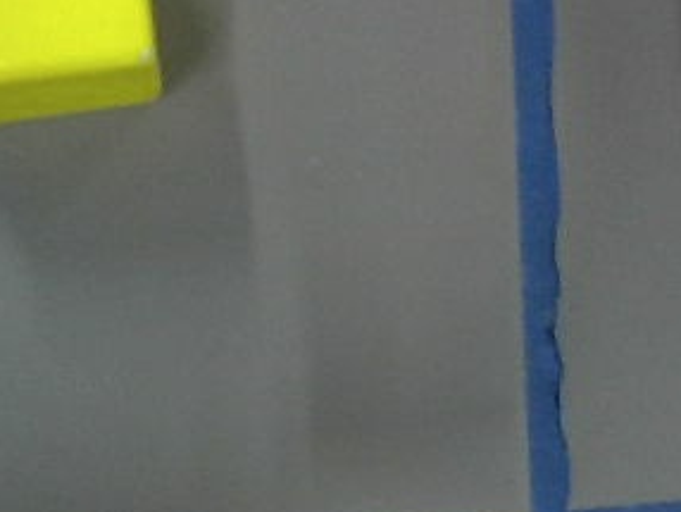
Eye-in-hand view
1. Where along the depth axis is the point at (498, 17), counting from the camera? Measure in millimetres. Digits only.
264
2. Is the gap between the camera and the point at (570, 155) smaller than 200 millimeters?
No.
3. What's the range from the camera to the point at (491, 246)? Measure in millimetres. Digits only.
263
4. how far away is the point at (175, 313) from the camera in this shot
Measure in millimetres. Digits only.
254
